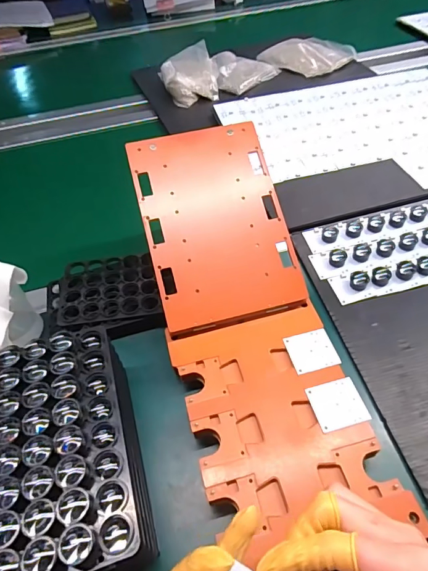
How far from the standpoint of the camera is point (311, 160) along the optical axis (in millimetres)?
648

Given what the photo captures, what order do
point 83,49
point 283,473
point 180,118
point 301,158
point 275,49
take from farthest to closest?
1. point 83,49
2. point 275,49
3. point 180,118
4. point 301,158
5. point 283,473

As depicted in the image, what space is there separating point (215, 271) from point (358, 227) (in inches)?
9.31

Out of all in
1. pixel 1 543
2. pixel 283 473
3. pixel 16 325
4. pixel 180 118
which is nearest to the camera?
pixel 1 543

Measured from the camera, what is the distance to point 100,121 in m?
0.825

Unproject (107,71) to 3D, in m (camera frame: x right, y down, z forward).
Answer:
(-0.346, -0.692, 1.261)

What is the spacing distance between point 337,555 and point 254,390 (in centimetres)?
18.6

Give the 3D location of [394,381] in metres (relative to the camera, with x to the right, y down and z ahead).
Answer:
(0.191, 0.102, 0.414)

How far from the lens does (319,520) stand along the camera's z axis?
229 mm

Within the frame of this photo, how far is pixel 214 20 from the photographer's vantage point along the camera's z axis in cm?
122.9

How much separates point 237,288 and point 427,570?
0.287 meters

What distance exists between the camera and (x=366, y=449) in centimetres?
34.5

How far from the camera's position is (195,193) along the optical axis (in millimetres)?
455

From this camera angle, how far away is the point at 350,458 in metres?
0.340

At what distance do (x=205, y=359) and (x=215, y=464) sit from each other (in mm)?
105

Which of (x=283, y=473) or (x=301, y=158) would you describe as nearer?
(x=283, y=473)

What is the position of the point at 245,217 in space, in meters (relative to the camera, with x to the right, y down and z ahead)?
(0.037, -0.079, 0.453)

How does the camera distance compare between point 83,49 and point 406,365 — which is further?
point 83,49

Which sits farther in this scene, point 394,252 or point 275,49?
point 275,49

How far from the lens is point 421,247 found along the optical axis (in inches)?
20.64

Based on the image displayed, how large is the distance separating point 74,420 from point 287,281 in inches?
10.13

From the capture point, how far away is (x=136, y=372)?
442mm

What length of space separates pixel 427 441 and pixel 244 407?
0.582 feet
